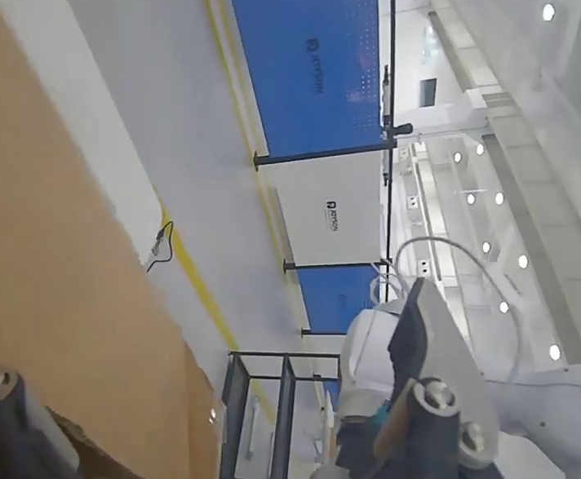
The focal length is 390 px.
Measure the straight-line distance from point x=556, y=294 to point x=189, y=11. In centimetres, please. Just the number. 479
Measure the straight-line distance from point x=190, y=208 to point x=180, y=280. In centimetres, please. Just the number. 42
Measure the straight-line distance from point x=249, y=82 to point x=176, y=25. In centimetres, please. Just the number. 93
